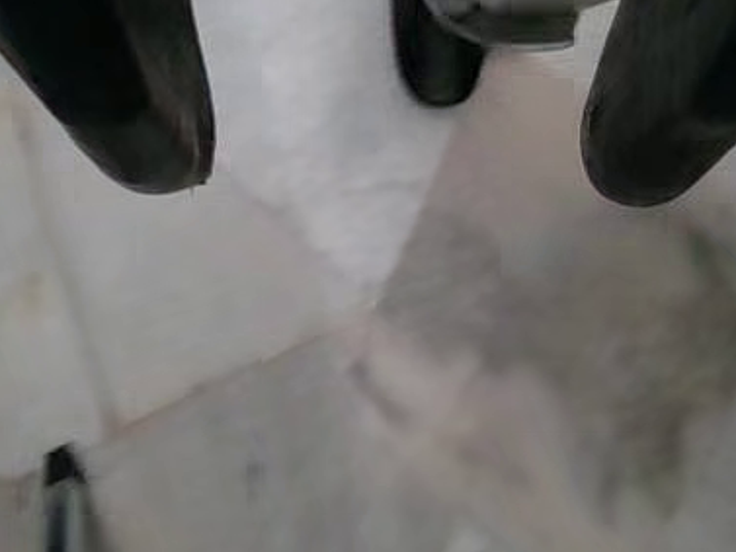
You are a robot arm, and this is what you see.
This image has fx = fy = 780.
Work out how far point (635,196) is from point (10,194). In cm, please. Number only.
60.7
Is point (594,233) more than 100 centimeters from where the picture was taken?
No.
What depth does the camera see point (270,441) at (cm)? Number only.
64.0
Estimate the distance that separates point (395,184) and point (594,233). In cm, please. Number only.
16.5
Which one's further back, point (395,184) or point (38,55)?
point (395,184)
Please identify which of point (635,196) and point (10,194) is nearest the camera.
point (635,196)
